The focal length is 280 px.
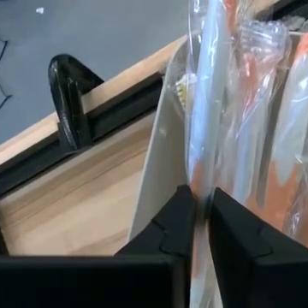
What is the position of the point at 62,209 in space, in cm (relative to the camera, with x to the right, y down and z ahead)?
(-7.5, 4.6, 23.7)

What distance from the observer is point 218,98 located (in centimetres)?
11.1

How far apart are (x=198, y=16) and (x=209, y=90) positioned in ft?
0.155

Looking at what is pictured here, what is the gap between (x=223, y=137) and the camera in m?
0.122

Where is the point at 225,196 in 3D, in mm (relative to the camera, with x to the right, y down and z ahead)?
(24, 15, 92)

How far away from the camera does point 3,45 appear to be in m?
1.379

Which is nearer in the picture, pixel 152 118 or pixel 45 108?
pixel 152 118

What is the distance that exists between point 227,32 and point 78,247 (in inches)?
7.60

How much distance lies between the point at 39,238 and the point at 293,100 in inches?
8.66

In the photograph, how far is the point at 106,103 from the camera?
0.218 metres

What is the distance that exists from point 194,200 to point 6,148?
20.8 cm

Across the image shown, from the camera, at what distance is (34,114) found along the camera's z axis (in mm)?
1281

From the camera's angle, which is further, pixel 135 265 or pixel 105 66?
pixel 105 66

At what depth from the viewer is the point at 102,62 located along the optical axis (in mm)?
1220

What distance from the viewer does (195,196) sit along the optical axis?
97 mm

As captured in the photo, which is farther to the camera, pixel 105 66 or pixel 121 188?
pixel 105 66

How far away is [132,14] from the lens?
1.210m

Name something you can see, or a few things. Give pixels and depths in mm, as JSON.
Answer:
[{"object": "wrapped orange toothbrush", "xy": [201, 102], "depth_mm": 111}]
